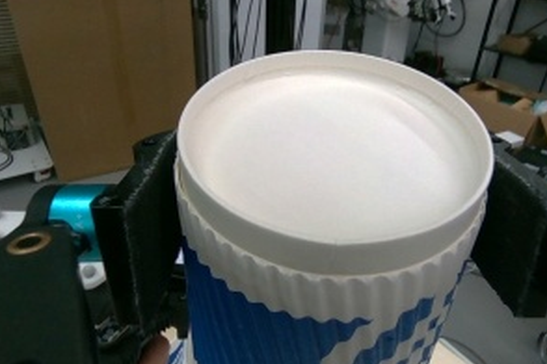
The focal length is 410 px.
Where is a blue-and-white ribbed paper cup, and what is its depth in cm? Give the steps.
Position in the image: (335, 164)
Endpoints: (183, 227), (479, 224)
Size in the image = √((479 − 183)² + (227 − 224)²) = 296 px
Physical size ≈ 5.8 cm
Depth = focal length × physical size ÷ size in the image = 410 × 5.8 ÷ 296 = 8.0 cm
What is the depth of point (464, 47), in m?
3.116
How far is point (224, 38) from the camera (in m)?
1.937
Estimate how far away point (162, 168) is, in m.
0.091
